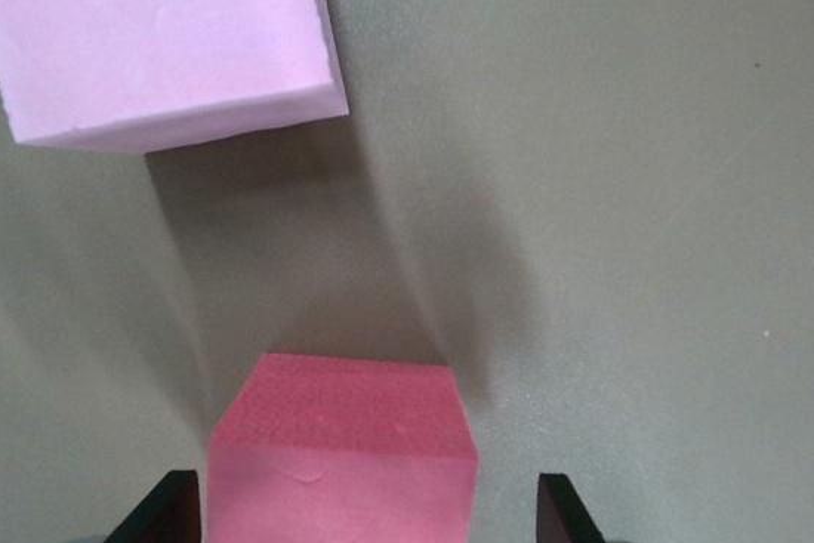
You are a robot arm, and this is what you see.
**Question:** If the photo were flipped upside down, which of the red block seen at [342, 505] or the pink block seen at [148, 22] would end up nearer the bottom edge?
**Answer:** the pink block

**Question:** Does nudging the pink block seen at [148, 22] toward the left edge of the picture mean closing in on the red block seen at [342, 505] sideways?
**Answer:** no

**Question:** For a vector drawn from the red block seen at [342, 505] to the pink block seen at [148, 22] in image coordinates, does its horizontal component point right or left?
**Answer:** left

**Question:** If you crop this photo from the top edge downward, is the red block seen at [342, 505] the last of the two to be cut away, compared with the pink block seen at [148, 22]?
**Answer:** yes

